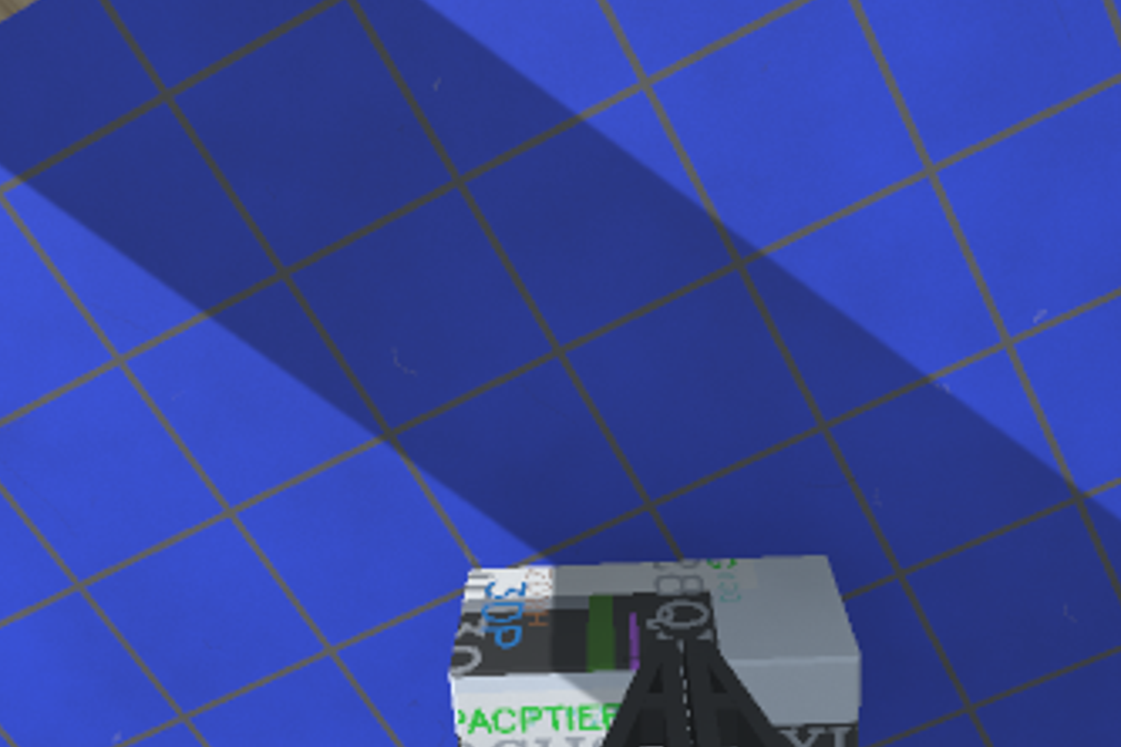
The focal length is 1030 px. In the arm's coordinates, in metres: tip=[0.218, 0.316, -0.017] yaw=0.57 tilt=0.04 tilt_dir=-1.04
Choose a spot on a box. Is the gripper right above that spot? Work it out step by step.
Box: at (584, 654)
Spot straight below the gripper: (651, 374)
Offset right in the image ~ -0.013 m
Offset up in the image ~ -0.045 m
Image right, in the arm's axes = (cos(yaw), sin(yaw)) = (cos(0.57), sin(0.57)) = (0.842, 0.540)
Image up, in the arm's axes = (-sin(yaw), cos(yaw)) = (-0.540, 0.842)
Move = offset right * image right + offset up * image up = -0.013 * (0.842, 0.540) + (-0.045) * (-0.540, 0.842) = (0.013, -0.045) m
New position = tip + move = (0.218, 0.316) + (0.013, -0.045) = (0.231, 0.271) m
Distance to move = sqrt(0.013**2 + (-0.045)**2) = 0.047 m
Lined up (within 0.02 m)? 0.047 >= 0.02, so no
